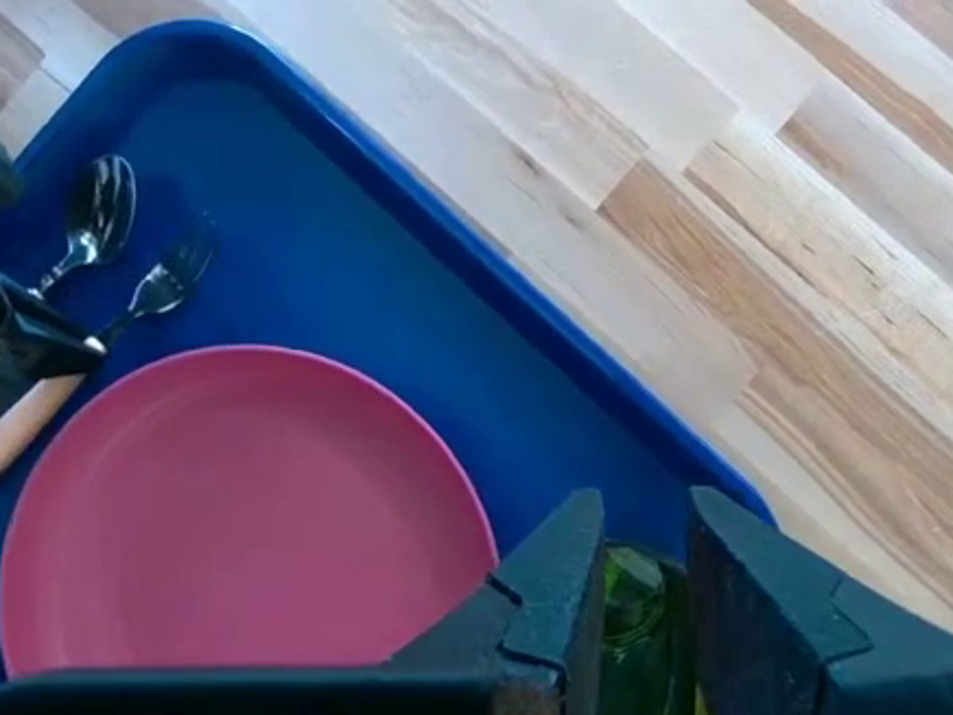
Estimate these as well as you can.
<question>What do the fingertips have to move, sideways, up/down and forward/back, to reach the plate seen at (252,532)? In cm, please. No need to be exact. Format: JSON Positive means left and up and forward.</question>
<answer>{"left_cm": 19, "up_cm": -14, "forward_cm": 23}</answer>
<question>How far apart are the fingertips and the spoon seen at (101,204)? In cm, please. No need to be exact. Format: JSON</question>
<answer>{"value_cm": 40}</answer>
